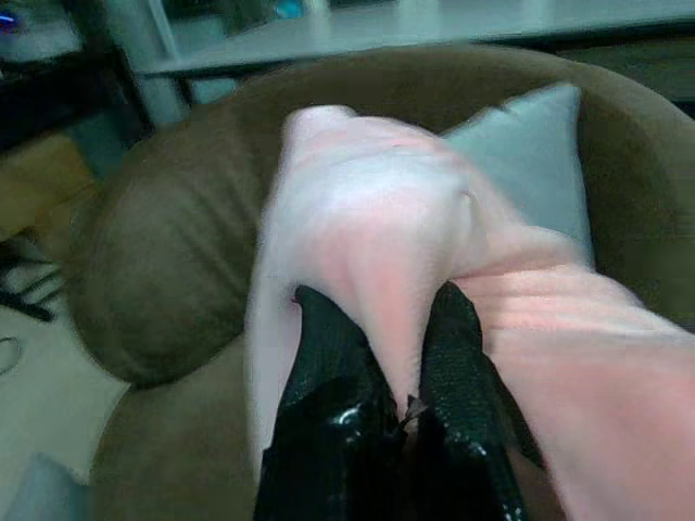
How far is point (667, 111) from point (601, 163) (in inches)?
3.65

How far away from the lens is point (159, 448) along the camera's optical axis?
55.8cm

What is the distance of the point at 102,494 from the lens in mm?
541

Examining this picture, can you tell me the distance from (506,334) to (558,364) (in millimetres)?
18

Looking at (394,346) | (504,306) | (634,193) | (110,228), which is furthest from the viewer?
(110,228)

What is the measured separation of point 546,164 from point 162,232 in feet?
1.66

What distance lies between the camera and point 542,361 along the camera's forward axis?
83 mm

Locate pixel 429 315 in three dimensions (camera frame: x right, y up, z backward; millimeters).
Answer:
(12, -9, -68)

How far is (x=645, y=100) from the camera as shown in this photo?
507mm

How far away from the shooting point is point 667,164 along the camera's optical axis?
450 mm

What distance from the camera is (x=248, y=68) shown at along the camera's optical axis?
0.88 metres

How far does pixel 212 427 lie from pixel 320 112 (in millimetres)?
505

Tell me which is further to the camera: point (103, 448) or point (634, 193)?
point (103, 448)

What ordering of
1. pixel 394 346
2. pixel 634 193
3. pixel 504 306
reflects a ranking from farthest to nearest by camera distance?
pixel 634 193 → pixel 504 306 → pixel 394 346

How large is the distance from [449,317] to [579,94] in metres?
0.58

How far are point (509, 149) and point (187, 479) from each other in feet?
1.72

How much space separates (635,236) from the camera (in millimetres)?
453

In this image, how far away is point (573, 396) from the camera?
0.234 feet

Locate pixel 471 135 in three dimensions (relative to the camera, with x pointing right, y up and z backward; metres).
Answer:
(0.143, 0.143, -0.514)

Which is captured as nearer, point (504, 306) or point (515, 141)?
point (504, 306)

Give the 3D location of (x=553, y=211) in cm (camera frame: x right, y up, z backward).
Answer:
(20.8, 4.7, -44.9)

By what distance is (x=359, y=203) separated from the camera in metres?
0.08

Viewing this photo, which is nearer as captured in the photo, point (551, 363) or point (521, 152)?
point (551, 363)
